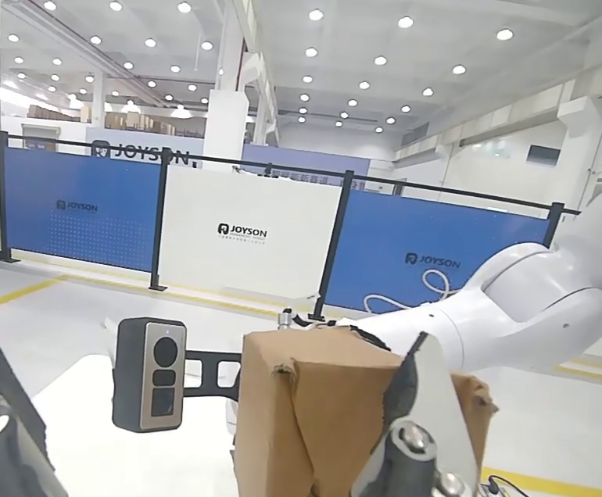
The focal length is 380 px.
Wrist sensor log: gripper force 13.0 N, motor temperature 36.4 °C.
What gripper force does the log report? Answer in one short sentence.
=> The gripper force is 13.0 N.
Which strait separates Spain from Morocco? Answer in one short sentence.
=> The Strait of Gibraltar separates Spain from Morocco.
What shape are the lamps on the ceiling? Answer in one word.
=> Round
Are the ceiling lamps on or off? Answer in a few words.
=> They are on.
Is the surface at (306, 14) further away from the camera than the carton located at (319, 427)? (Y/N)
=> Y
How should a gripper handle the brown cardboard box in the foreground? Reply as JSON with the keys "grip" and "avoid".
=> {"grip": "firm but gentle, on opposite sides", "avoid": "crushing or tearing the cardboard"}
